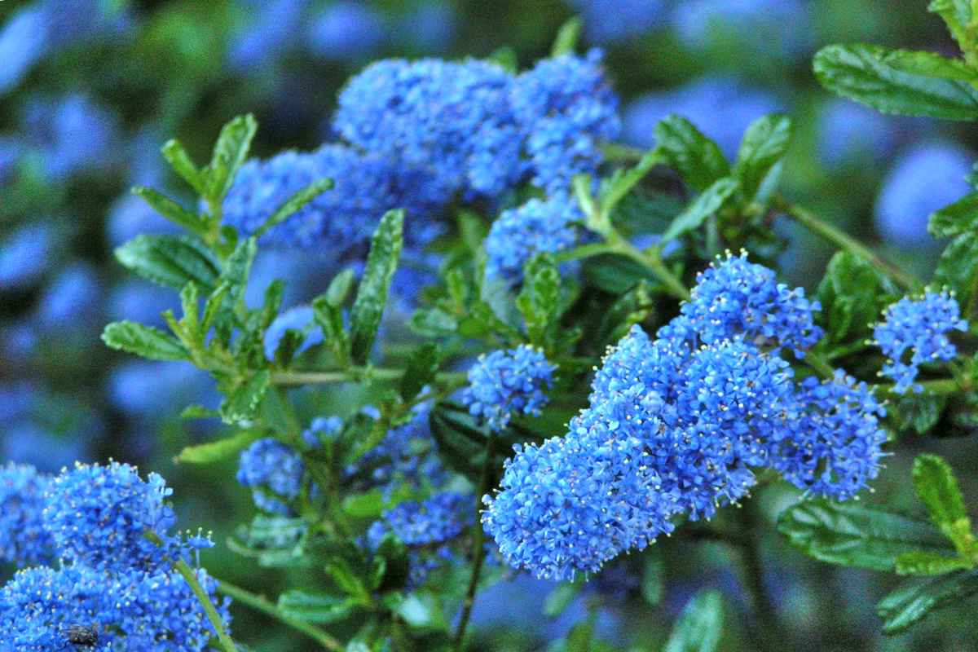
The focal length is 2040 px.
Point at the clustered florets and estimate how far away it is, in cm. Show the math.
Position in the image: (685, 429)
Edge pixels: (491, 535), (817, 335)
Apparent size = √((817 - 491)² + (535 - 335)²) = 382 px
True size ≈ 6.2 cm
Depth = focal length · true size / apparent size = 2040 · 6.2 / 382 = 33.1 cm
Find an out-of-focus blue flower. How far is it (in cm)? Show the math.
Position in the image: (437, 123)
Edge pixels: (343, 90), (519, 152)
Apparent size = √((519 - 343)² + (152 - 90)²) = 187 px
True size ≈ 4.2 cm
Depth = focal length · true size / apparent size = 2040 · 4.2 / 187 = 45.8 cm
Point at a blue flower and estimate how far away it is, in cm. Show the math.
Position in the image: (112, 518)
Edge pixels: (45, 495), (181, 545)
Apparent size = √((181 - 45)² + (545 - 495)²) = 145 px
True size ≈ 2.5 cm
Depth = focal length · true size / apparent size = 2040 · 2.5 / 145 = 35.2 cm
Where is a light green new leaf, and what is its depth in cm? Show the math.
Position in the image: (376, 284)
Edge pixels: (354, 361), (395, 210)
Apparent size = √((395 - 354)² + (361 - 210)²) = 156 px
True size ≈ 3.1 cm
Depth = focal length · true size / apparent size = 2040 · 3.1 / 156 = 40.5 cm
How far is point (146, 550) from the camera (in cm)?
35.0
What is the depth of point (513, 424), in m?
0.40
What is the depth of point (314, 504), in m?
0.42
